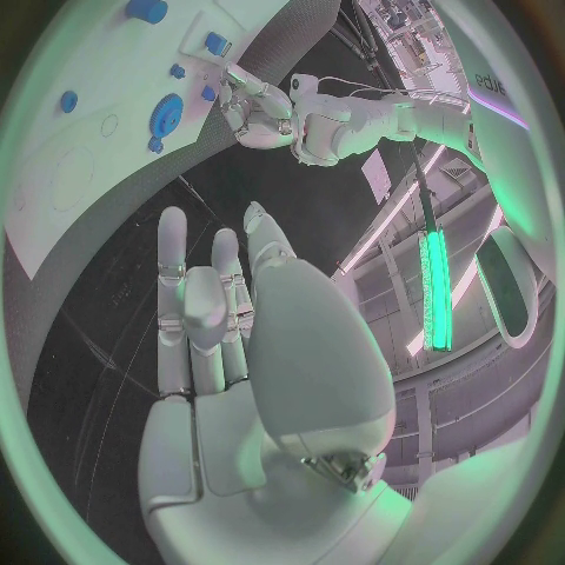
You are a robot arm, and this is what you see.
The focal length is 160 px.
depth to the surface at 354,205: 1.120 m.
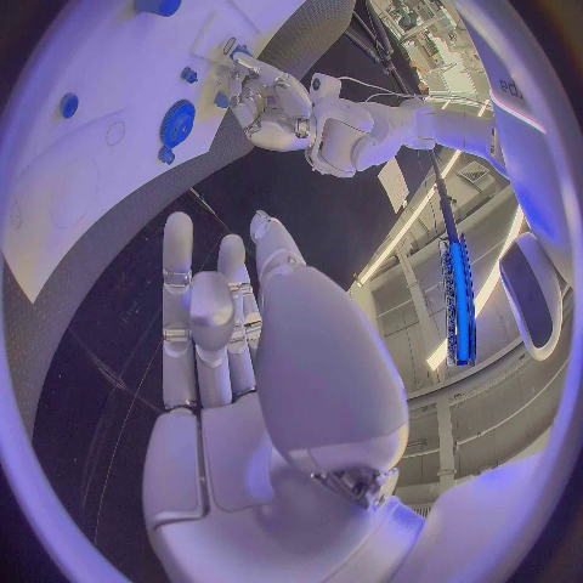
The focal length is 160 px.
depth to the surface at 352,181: 0.984 m.
